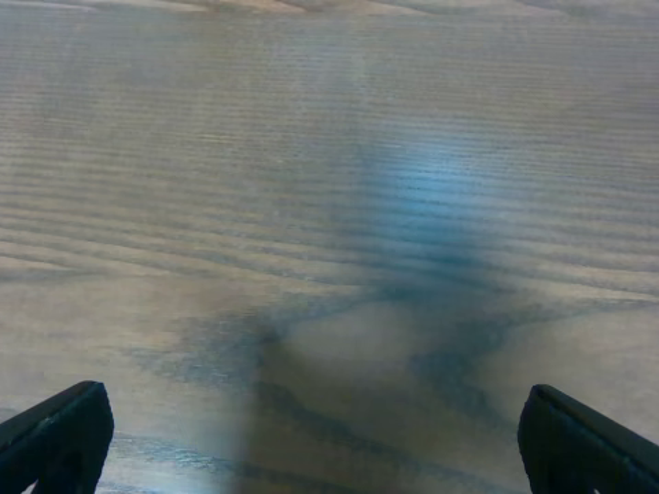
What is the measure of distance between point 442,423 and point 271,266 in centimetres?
9.8

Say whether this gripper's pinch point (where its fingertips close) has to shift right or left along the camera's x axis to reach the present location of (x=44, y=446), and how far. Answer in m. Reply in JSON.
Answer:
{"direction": "left", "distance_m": 0.043}

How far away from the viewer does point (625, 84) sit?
0.248 metres

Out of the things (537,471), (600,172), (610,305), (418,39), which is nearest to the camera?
(537,471)

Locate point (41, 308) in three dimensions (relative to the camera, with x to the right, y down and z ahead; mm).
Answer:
(-132, 28, 198)

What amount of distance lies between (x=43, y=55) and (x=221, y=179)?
6.10 inches

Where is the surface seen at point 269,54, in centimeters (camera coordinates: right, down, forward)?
(-3.6, -11.5, 26.3)

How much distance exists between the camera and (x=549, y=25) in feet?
0.881

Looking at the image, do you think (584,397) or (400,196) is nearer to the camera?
(584,397)

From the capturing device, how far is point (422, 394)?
0.180 m

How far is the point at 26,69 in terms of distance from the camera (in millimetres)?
263

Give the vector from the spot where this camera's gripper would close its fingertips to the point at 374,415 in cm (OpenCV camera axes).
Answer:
(2.2, 3.3, 8.2)

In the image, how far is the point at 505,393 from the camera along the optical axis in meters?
0.180

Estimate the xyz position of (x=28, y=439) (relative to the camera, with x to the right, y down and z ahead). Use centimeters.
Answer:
(-4.8, 3.1, 6.8)

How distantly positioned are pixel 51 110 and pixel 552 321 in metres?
0.283

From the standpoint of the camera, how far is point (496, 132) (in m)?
0.235

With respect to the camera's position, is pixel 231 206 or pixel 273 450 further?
pixel 231 206

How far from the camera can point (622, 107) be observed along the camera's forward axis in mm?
241

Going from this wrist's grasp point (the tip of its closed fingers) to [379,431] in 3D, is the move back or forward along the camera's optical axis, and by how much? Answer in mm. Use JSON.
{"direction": "forward", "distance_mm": 80}

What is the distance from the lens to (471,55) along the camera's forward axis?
0.259 m

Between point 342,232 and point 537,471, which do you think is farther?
point 342,232

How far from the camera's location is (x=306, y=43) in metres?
0.266

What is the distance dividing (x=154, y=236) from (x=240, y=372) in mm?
80

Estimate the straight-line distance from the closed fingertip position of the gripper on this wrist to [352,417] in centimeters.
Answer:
9.0

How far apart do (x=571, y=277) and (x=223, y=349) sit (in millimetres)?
156

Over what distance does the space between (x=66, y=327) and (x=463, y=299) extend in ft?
0.580

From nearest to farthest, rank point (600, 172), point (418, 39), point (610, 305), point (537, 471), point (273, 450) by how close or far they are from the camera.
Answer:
point (537, 471) → point (273, 450) → point (610, 305) → point (600, 172) → point (418, 39)
